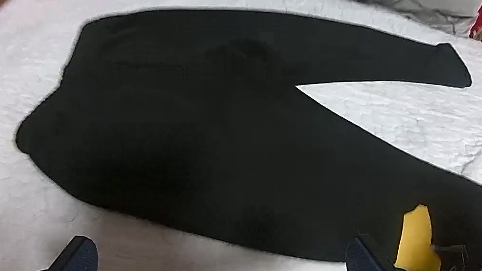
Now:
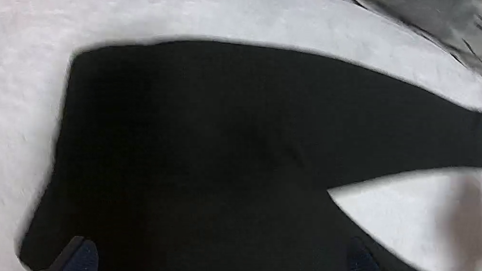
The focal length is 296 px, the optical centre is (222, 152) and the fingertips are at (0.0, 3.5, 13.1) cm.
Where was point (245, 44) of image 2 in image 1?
[212, 9]
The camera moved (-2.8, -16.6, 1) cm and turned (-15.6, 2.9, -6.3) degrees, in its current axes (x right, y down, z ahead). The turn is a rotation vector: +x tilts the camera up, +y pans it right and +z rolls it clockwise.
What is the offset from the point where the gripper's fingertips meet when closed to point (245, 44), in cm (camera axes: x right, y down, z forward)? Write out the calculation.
In image 1: (212, 9)
Lens distortion: too large to triangulate
Depth ≈ 27.4 cm
Right of the camera ≈ 2.2 cm
Down from the camera ≈ -10.4 cm
From the fingertips = (right, down, depth) − fingertips = (2.2, -10.4, 27.4) − (0.0, 3.5, 13.1) = (2.2, -13.9, 14.3) cm
Is that point where the fingertips would close? no
